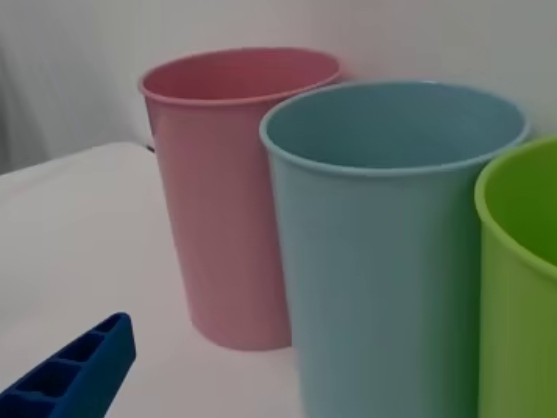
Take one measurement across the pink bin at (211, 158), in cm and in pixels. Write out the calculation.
Physical size ≈ 26.6 cm
Edges: (240, 50), (240, 348)
Size in pixels = 348 − 50 = 298 px
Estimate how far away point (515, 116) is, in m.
0.39
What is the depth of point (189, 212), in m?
0.47
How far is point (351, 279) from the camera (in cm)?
33.7
